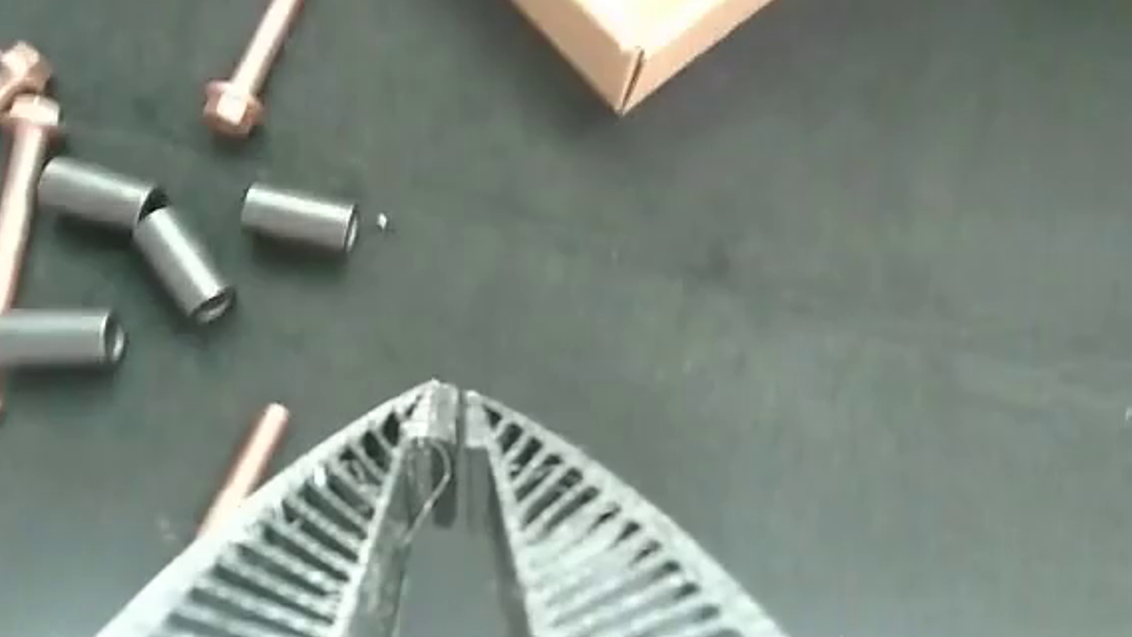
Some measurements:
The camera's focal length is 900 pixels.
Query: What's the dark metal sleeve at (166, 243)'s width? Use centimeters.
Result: 1.6 cm
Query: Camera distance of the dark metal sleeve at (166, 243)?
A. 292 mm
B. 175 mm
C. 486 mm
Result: A.
